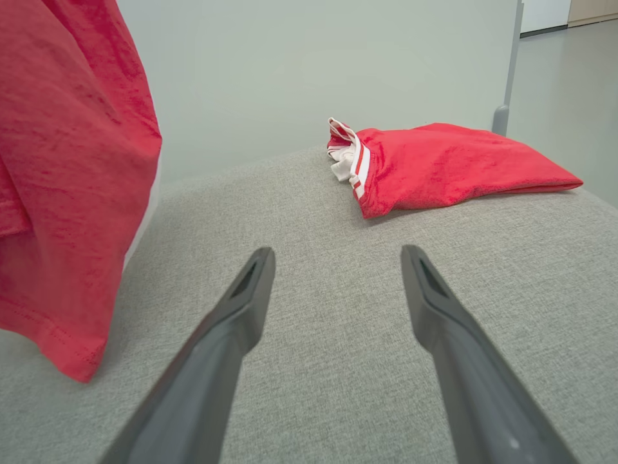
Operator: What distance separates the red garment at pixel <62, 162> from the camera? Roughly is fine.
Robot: The red garment at pixel <62, 162> sits about 0.17 m away.
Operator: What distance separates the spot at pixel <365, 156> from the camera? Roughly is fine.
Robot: The spot at pixel <365, 156> sits about 0.30 m away.
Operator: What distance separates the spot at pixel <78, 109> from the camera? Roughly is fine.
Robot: The spot at pixel <78, 109> sits about 0.18 m away.
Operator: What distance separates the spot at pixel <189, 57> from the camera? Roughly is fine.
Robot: The spot at pixel <189, 57> sits about 0.63 m away.
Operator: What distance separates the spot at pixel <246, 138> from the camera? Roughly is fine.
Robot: The spot at pixel <246, 138> sits about 0.73 m away.
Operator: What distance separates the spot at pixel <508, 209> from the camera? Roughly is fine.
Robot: The spot at pixel <508, 209> sits about 0.27 m away.
